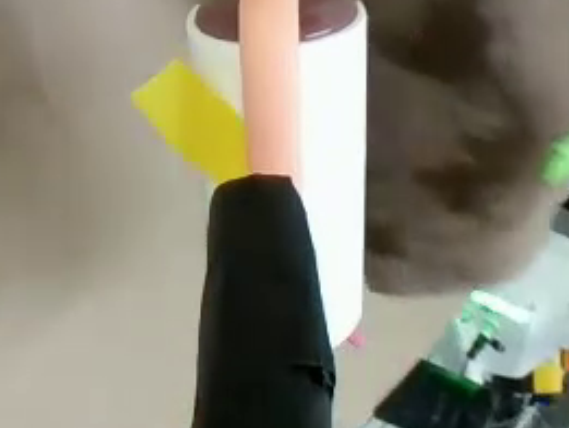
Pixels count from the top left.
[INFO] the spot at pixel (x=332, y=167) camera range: 19 cm.
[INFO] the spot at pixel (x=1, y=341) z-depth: 29 cm.
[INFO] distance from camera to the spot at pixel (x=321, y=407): 11 cm.
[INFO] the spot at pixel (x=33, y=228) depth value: 29 cm.
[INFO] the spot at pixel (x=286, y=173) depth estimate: 16 cm.
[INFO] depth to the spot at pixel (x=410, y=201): 32 cm.
